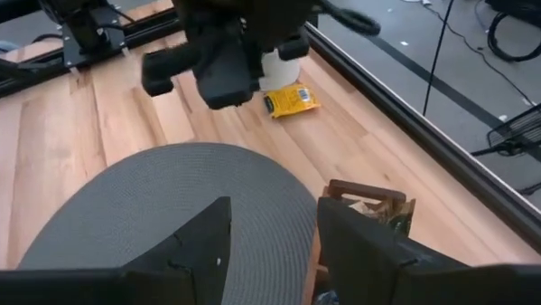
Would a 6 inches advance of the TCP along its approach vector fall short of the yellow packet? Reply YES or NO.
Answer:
YES
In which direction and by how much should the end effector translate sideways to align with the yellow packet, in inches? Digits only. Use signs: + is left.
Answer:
-2.0
